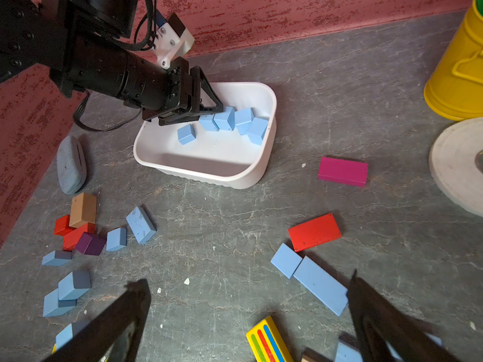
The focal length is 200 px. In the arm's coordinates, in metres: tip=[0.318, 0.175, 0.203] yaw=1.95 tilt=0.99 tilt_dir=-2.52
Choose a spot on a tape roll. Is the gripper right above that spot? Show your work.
Tape roll: pixel (455, 163)
Going straight down, the gripper lands at: (297, 293)
Gap right in the image ≈ 0.203 m
Gap up in the image ≈ 0.133 m
Image right, in the arm's axes = (cos(yaw), sin(yaw)) = (cos(1.95), sin(1.95)) = (-0.370, 0.929)
Image up, in the arm's axes = (-sin(yaw), cos(yaw)) = (-0.929, -0.370)
Move = gap right × image right + gap up × image up = 0.203 × (-0.370, 0.929) + 0.133 × (-0.929, -0.370) = (-0.199, 0.139) m
Goal = tip + move = (0.318, 0.175) + (-0.199, 0.139) = (0.119, 0.314) m
Length of the move = √((-0.199)² + 0.139²) = 0.243 m
Lined up (within 0.02 m)? 0.243 ≥ 0.02, so no
